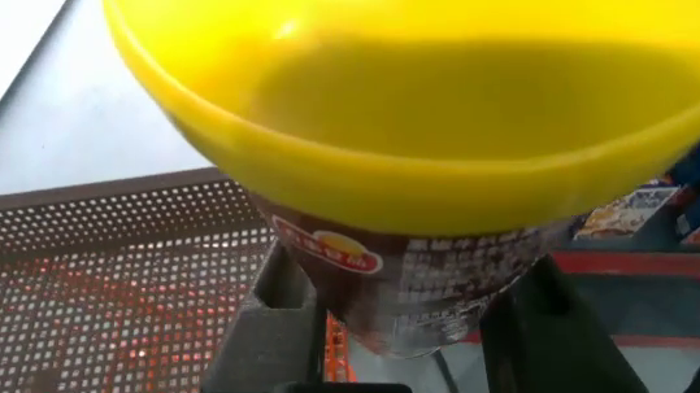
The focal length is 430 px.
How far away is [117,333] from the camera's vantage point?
0.44 metres

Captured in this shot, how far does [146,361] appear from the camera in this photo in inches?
16.61

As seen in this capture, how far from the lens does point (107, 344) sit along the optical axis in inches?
17.05

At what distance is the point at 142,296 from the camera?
0.46 metres

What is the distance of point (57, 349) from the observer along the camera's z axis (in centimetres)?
43.4

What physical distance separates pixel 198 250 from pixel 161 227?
46 mm

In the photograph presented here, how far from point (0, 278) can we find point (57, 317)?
0.09 m

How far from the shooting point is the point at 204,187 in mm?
444

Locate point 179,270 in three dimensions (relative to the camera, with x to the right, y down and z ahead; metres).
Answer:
(-0.187, 0.082, 0.471)

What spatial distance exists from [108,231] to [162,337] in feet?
0.44

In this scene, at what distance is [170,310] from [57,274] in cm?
14.8

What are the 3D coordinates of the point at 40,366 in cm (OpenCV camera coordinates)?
(-30.9, 17.0, 42.6)

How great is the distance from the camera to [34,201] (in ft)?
1.45

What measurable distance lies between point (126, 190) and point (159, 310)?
0.13 metres

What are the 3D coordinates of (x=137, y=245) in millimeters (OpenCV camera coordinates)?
(-242, 56, 488)

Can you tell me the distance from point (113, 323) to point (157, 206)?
130mm

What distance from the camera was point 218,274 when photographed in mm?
464

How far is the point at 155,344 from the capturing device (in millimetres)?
430
